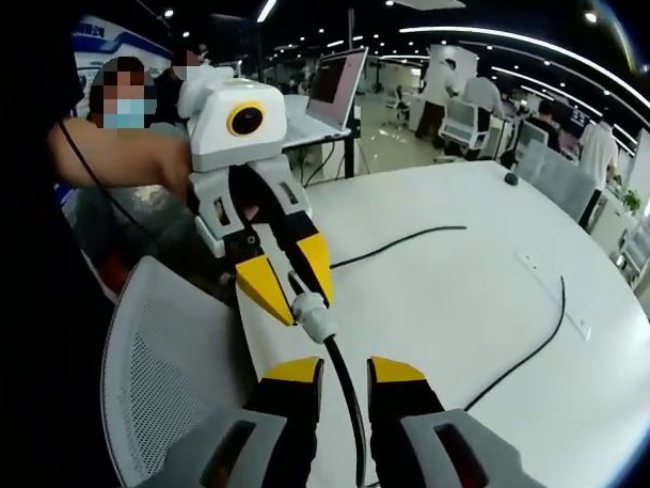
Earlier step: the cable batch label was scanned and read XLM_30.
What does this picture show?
In a busy office, a hand-held gripper with yellow-tipped jaws holds a pale fitting with a black cable running through it over a white table, while another gripper's jaws are in the foreground.
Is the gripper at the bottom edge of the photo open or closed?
Open
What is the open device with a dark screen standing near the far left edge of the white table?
It is a laptop.
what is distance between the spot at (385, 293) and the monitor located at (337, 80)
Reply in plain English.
Somewhere around 56.4 cm.
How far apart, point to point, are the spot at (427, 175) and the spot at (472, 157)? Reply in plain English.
roughly 245.8 cm
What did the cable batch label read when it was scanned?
XLM_30
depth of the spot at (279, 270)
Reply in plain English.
It's about 39.6 cm away.
